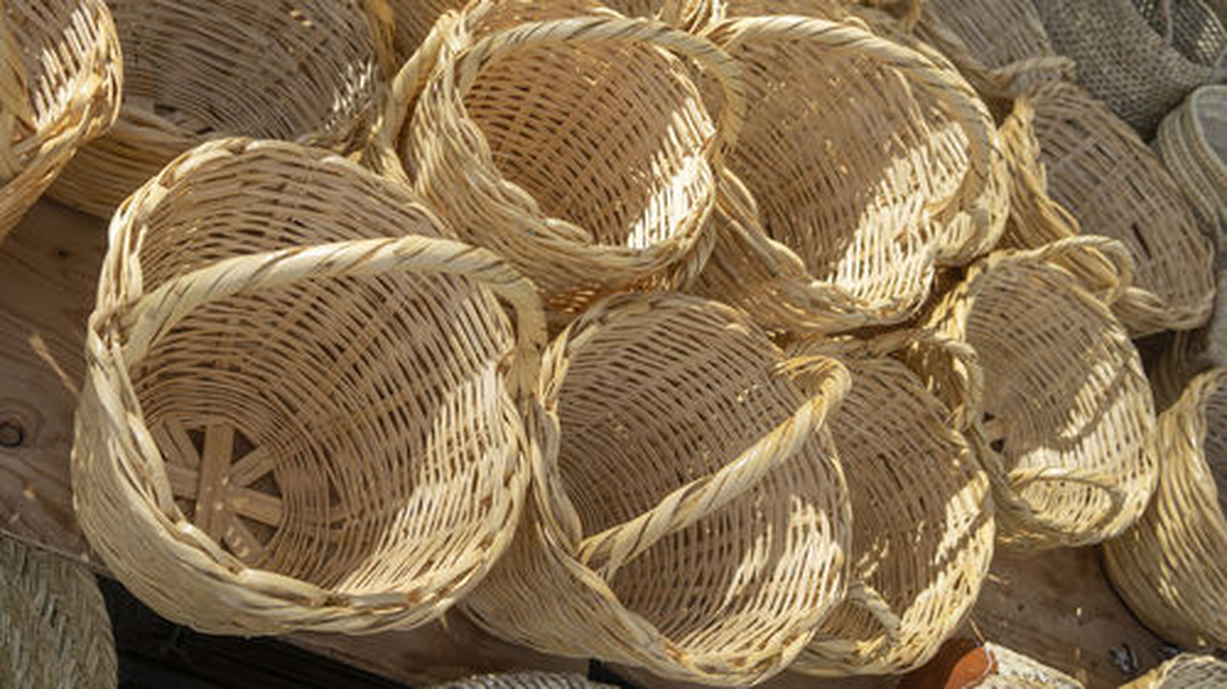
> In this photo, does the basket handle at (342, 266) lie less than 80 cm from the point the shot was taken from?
no
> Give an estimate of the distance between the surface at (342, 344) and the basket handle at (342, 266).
Roughly 26 cm.
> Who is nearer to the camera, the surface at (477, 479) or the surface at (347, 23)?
That's the surface at (477, 479).
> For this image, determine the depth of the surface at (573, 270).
The depth is 131 cm.
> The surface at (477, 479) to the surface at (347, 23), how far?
~40 cm
